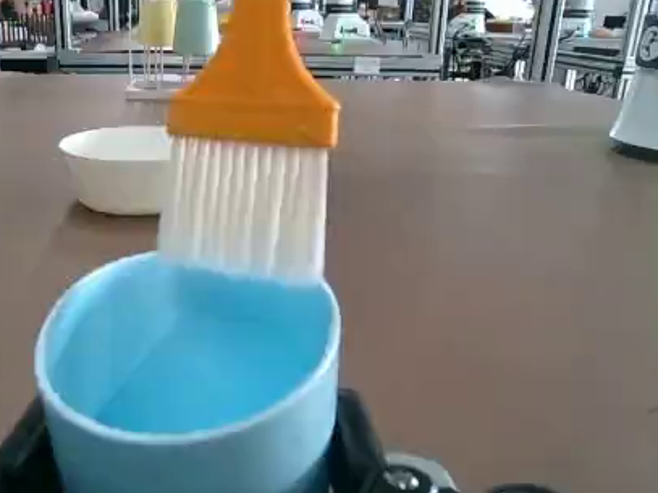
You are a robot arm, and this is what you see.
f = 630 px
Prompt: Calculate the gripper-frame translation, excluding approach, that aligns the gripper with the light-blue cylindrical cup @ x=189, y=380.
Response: 0.5 cm left and 0.3 cm up

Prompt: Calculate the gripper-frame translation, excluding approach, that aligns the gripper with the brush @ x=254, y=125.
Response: 1.2 cm right and 7.0 cm up

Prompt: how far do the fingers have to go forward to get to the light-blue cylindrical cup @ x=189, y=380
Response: 1.2 cm

